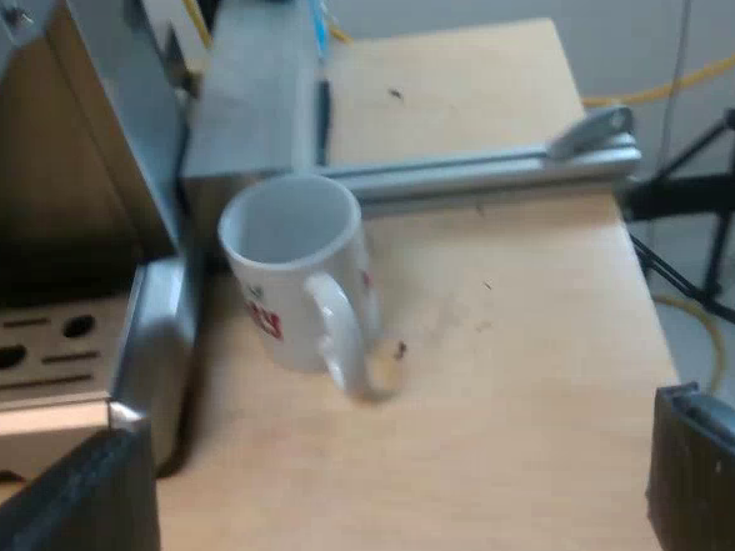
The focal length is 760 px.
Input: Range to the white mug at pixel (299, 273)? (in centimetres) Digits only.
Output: 41.7
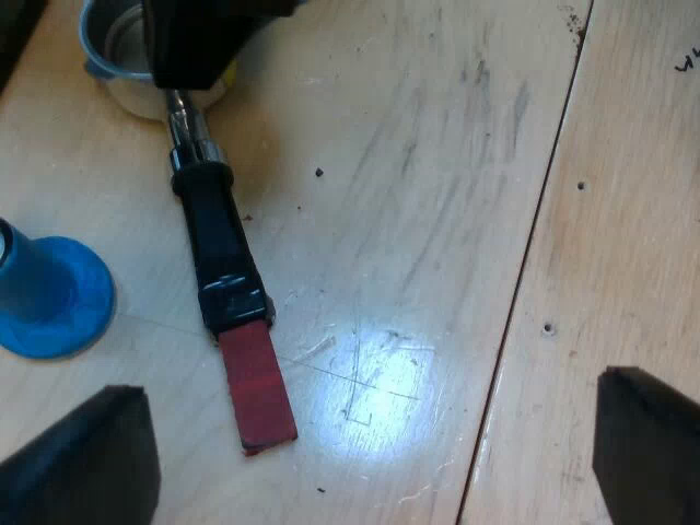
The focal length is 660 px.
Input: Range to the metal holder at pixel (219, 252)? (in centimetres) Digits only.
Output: 26.4
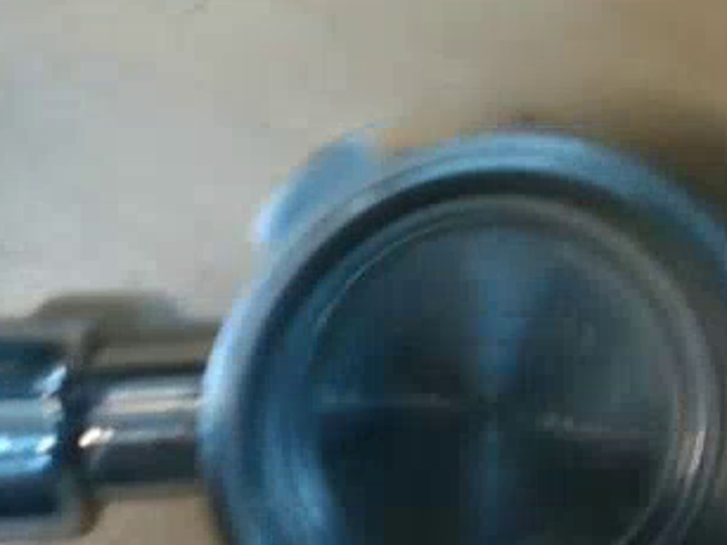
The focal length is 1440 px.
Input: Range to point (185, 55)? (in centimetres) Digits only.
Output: 18.4
